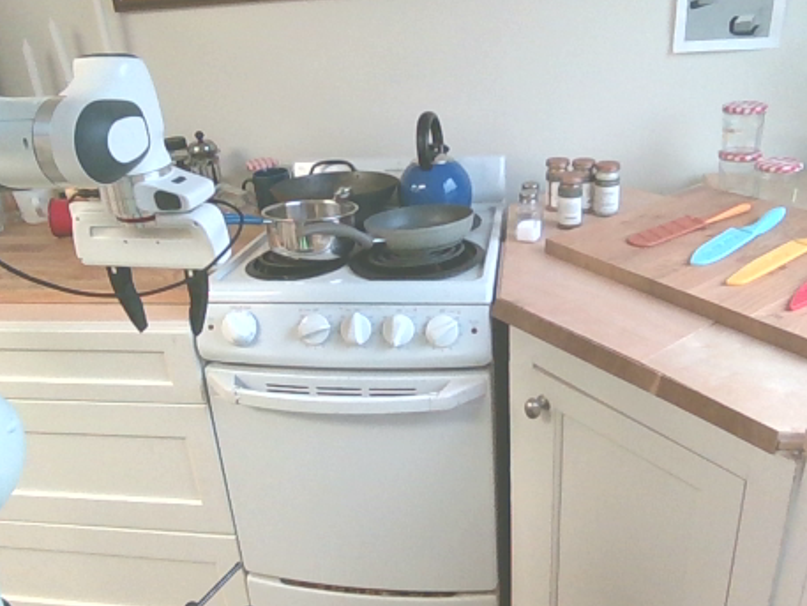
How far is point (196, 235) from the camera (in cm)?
82.1
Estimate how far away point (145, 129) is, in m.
0.756
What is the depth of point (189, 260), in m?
0.840
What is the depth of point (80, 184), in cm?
71.3
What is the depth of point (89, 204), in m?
0.860
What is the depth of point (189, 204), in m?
0.796
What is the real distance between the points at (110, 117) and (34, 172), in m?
0.095
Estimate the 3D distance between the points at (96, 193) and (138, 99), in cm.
15.1
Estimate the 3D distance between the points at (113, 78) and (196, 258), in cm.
22.2
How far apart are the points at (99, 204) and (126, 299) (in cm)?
12.9
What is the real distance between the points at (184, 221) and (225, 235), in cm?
5.4
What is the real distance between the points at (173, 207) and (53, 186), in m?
0.126
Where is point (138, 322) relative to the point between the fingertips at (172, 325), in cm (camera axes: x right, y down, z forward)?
-4.3, -0.5, -0.3
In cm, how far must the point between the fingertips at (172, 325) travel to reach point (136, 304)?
5.3
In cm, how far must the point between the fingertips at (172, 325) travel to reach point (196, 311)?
6.0
